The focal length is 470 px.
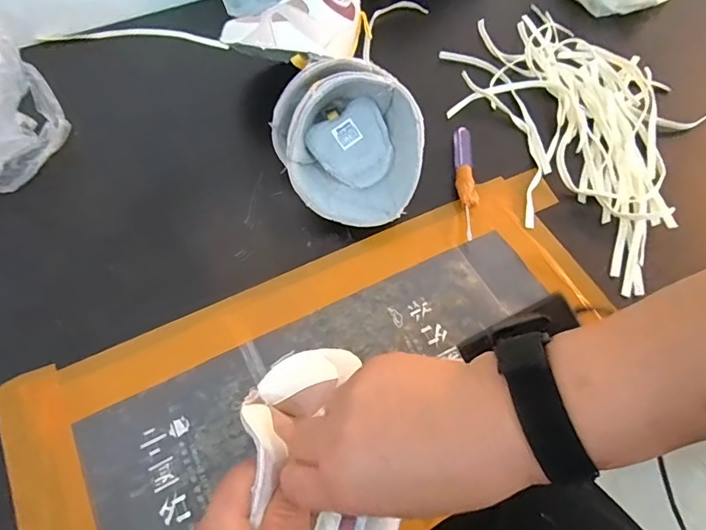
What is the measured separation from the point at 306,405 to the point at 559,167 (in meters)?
0.31

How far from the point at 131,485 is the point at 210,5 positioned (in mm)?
508

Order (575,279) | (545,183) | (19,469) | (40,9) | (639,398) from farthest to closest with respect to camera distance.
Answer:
1. (40,9)
2. (545,183)
3. (575,279)
4. (19,469)
5. (639,398)

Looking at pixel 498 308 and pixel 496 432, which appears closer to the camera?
pixel 496 432

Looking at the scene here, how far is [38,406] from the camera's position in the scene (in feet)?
1.07

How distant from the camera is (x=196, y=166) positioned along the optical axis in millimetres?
640

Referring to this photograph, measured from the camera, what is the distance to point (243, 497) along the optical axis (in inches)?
9.84

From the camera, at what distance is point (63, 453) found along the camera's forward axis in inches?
12.34

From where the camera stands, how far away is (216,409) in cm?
32.8

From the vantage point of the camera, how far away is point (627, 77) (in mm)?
500

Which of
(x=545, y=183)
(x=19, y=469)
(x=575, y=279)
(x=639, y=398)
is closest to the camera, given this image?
(x=639, y=398)

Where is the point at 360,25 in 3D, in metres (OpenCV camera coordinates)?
(0.007, -0.230, 0.455)

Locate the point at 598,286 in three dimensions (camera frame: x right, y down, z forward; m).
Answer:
(0.200, 0.018, 0.385)

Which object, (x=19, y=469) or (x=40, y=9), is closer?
(x=19, y=469)

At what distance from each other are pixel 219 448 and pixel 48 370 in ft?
0.46

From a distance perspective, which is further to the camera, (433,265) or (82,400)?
(433,265)

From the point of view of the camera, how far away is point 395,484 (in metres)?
0.22

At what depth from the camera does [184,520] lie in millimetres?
295

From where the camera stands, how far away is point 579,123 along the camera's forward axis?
465 mm

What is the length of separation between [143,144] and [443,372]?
0.53m

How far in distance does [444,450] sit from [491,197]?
0.27m

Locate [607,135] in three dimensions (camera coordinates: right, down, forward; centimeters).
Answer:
(24.7, -12.6, 46.0)

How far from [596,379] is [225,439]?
0.764 ft
